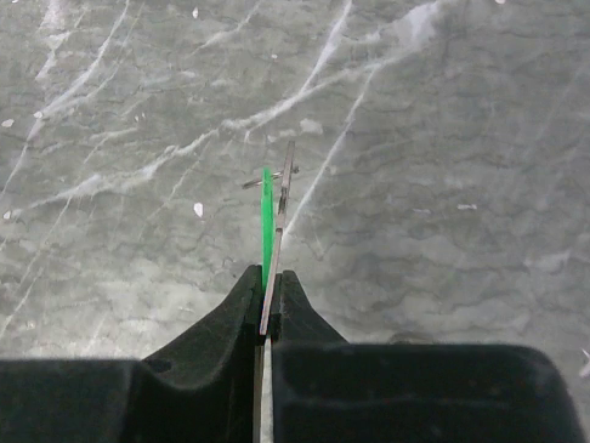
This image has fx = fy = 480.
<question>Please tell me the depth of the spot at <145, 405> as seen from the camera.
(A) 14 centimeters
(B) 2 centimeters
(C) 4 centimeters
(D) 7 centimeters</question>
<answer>C</answer>
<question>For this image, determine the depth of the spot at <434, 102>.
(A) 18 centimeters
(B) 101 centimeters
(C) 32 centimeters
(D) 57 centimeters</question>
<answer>A</answer>
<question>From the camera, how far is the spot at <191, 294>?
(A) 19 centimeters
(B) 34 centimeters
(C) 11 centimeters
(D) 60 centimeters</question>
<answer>A</answer>
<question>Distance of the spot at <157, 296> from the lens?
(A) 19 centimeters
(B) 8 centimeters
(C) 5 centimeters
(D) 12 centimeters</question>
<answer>A</answer>
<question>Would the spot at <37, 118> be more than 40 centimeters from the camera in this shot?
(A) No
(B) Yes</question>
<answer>A</answer>
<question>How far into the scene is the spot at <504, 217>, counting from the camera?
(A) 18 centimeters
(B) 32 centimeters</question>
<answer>A</answer>
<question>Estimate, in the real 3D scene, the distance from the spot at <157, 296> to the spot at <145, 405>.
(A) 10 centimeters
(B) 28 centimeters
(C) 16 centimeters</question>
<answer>C</answer>
